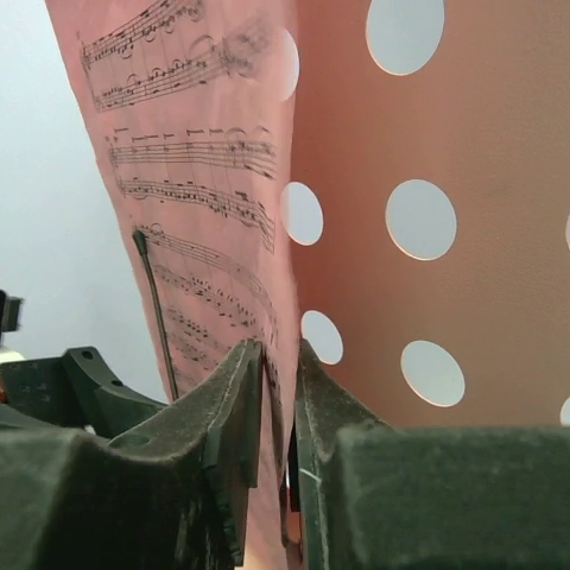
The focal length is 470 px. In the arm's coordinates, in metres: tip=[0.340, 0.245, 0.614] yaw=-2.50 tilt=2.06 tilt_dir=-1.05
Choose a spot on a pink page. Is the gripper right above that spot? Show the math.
Pink page: at (194, 179)
Where the gripper would land: (273, 349)
Offset right in the picture ~ -0.012 m
Offset up in the picture ~ 0.018 m
Picture right, in the arm's axes = (cos(yaw), sin(yaw)) = (cos(-2.50), sin(-2.50)) = (-0.801, -0.598)
Picture up, in the arm's axes = (-sin(yaw), cos(yaw)) = (0.598, -0.801)
Move = offset right * picture right + offset up * picture up = -0.012 * (-0.801, -0.598) + 0.018 * (0.598, -0.801) = (0.020, -0.007) m
Goal = tip + move = (0.340, 0.245) + (0.020, -0.007) = (0.360, 0.238) m
Distance to move = sqrt(0.020**2 + (-0.007)**2) = 0.021 m
Lined up (within 0.02 m)? 0.021 >= 0.02, so no
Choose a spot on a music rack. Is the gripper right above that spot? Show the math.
Music rack: at (479, 286)
Where the gripper would land: (273, 349)
Offset right in the picture ~ 0.055 m
Offset up in the picture ~ -0.031 m (measured parallel to the ground, though from here the point appears above the landing spot)
Picture right, in the arm's axes = (cos(yaw), sin(yaw)) = (cos(-2.50), sin(-2.50)) = (-0.801, -0.598)
Picture up, in the arm's axes = (-sin(yaw), cos(yaw)) = (0.598, -0.801)
Move = offset right * picture right + offset up * picture up = 0.055 * (-0.801, -0.598) + (-0.031) * (0.598, -0.801) = (-0.063, -0.008) m
Goal = tip + move = (0.340, 0.245) + (-0.063, -0.008) = (0.277, 0.237) m
Distance to move = sqrt((-0.063)**2 + (-0.008)**2) = 0.064 m
Lined up (within 0.02 m)? 0.064 >= 0.02, so no
